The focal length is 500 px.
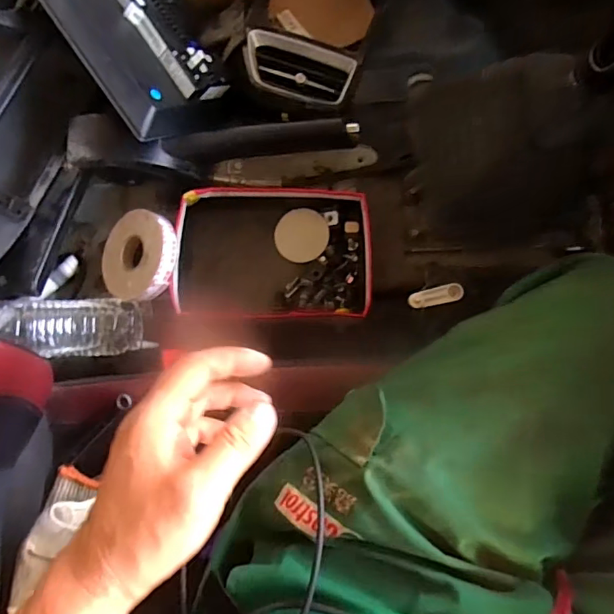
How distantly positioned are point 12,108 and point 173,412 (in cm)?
47.1

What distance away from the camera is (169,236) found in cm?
52.6

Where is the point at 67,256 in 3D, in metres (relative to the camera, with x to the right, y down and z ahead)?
(-0.286, -0.060, 0.599)

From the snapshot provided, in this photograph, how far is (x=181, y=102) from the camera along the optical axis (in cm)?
53.0

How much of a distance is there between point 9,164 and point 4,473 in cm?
33.4

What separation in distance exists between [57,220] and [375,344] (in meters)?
0.39

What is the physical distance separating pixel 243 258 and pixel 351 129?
190 millimetres

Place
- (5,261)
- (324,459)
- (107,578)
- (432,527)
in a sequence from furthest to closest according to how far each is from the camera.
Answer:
(5,261) > (324,459) > (432,527) > (107,578)

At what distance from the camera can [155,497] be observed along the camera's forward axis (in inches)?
9.43

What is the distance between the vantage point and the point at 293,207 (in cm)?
58.8

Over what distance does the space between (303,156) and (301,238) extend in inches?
4.18

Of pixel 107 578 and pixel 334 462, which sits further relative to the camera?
pixel 334 462

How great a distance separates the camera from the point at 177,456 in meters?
0.26

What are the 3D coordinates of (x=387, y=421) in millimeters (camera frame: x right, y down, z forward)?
(61, 87, 380)

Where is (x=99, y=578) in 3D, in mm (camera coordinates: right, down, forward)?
(-98, 128, 237)

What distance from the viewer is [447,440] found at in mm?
365

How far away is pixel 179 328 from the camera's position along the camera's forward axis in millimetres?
590

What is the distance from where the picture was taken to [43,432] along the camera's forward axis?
20.43 inches

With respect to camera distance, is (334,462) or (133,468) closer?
(133,468)

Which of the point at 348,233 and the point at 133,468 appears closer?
the point at 133,468

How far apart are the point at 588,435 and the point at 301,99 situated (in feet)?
1.40

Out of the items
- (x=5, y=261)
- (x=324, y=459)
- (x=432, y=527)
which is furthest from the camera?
(x=5, y=261)

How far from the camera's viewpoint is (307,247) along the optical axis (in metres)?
0.58
